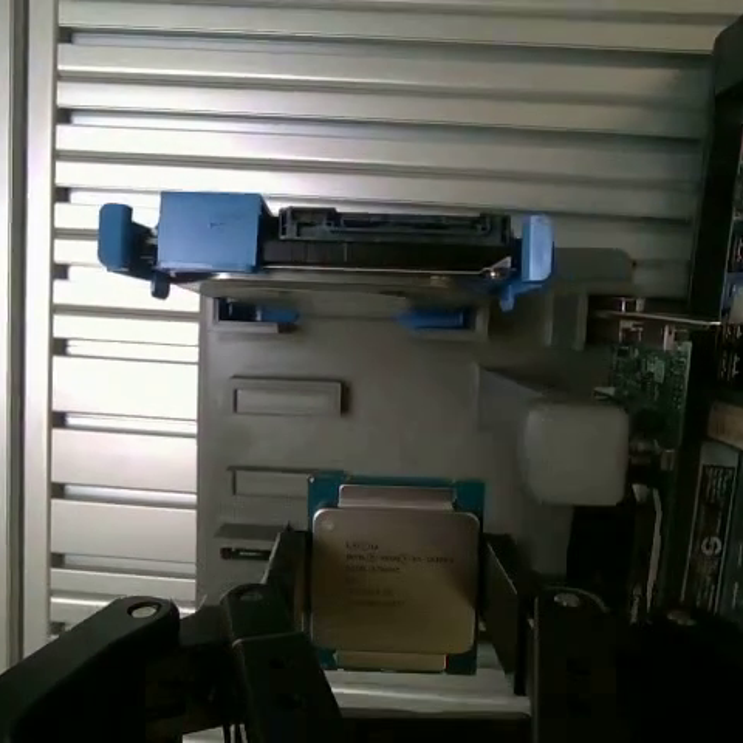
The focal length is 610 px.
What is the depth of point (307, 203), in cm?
31.2
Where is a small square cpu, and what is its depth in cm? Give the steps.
Pixel: (393, 564)
Edge pixels: (388, 668), (397, 480)
Size in pixels = √((397 - 388)² + (668 - 480)²) = 188 px
Real size ≈ 4.4 cm
Distance from the camera = focal length · real size / size in pixels = 610 · 4.4 / 188 = 14.3 cm
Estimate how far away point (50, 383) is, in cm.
32.8
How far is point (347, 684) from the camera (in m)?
0.325
